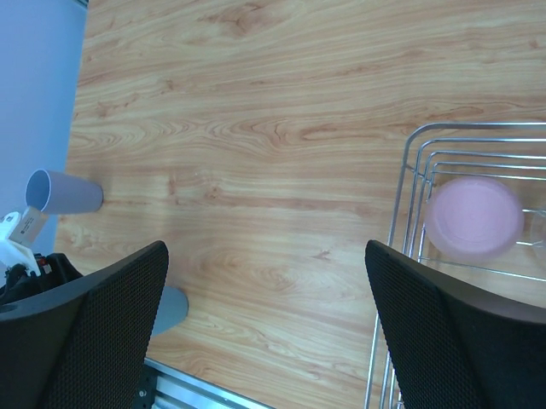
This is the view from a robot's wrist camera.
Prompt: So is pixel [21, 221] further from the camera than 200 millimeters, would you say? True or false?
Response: true

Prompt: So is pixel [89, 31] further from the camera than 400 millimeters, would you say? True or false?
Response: true

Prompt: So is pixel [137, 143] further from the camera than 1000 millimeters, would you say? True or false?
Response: false

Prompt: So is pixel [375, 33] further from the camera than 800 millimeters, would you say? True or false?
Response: false

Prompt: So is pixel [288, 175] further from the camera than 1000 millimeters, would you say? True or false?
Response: false

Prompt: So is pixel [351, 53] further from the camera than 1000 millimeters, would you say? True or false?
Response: false

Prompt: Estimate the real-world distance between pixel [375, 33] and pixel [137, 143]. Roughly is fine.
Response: Looks like 433 millimeters.

